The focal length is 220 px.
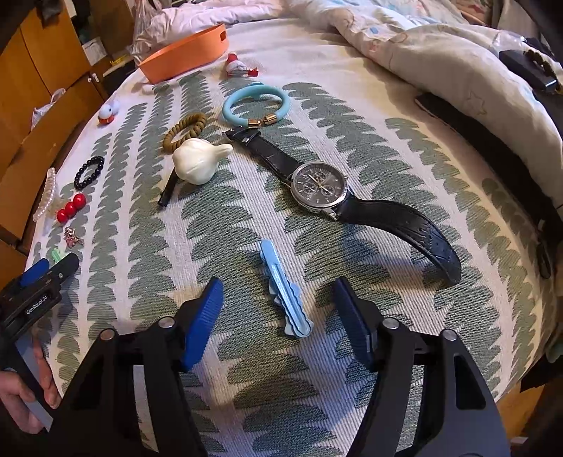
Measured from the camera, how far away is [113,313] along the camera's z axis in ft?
0.407

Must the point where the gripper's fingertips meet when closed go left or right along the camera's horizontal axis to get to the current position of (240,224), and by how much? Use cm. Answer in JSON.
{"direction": "left", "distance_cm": 2.5}

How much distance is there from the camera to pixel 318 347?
0.333ft

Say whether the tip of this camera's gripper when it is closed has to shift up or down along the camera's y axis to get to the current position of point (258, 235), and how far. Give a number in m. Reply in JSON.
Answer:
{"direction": "up", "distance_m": 0.030}

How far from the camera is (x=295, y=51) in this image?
0.287 m

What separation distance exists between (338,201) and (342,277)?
5.0 centimetres

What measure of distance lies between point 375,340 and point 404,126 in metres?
0.196

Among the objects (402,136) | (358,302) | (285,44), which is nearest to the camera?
(358,302)

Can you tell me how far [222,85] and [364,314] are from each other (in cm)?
31.5

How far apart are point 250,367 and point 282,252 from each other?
0.232 ft

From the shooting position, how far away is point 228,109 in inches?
6.90

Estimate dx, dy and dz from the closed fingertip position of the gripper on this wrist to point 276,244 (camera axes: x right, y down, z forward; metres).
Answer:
(-0.002, -0.025, 0.002)

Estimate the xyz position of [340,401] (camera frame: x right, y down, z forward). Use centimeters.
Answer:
(3.3, 9.2, 8.3)

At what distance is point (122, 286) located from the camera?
0.134m

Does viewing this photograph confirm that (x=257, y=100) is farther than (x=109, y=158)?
No

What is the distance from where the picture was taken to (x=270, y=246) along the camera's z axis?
12.1 cm

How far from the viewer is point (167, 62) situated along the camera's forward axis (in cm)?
30.4

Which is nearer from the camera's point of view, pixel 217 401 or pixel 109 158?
pixel 217 401

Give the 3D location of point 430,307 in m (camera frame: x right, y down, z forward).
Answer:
(0.087, 0.046, 0.096)

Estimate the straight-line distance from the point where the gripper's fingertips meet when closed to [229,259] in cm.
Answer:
3.5

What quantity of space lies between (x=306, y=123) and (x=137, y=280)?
188 mm

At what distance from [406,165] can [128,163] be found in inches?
11.45

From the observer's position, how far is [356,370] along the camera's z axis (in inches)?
3.59

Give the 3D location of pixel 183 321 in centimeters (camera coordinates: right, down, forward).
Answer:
(-3.9, 4.0, 7.8)

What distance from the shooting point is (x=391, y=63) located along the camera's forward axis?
216 millimetres

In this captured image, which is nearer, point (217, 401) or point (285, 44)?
point (217, 401)

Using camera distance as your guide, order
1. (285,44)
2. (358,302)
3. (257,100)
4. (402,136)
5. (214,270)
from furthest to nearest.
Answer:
1. (285,44)
2. (257,100)
3. (402,136)
4. (214,270)
5. (358,302)
